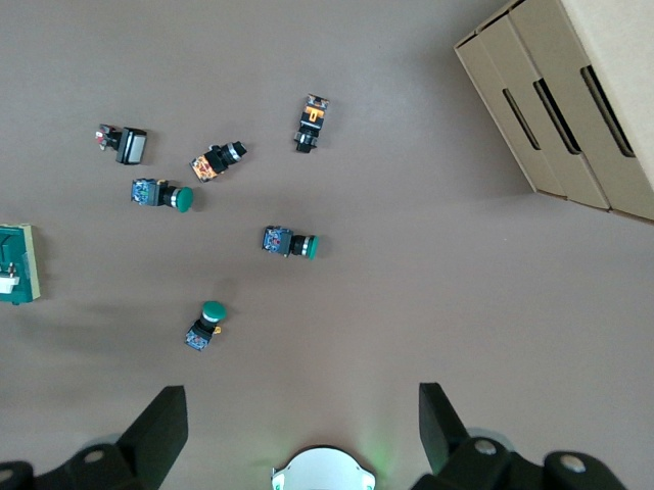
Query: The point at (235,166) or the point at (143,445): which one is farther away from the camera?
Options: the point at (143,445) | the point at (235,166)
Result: the point at (235,166)
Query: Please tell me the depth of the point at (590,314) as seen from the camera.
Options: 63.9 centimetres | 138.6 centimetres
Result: 63.9 centimetres
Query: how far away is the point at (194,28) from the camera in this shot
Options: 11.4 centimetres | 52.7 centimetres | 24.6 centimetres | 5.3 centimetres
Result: 52.7 centimetres
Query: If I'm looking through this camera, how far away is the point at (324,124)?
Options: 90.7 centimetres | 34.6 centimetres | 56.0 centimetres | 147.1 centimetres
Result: 56.0 centimetres
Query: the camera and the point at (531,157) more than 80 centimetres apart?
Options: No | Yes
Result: No
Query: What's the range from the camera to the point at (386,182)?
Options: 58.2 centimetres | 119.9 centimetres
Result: 58.2 centimetres
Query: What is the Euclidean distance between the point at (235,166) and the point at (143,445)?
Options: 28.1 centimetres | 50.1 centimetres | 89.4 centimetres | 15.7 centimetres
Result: 50.1 centimetres
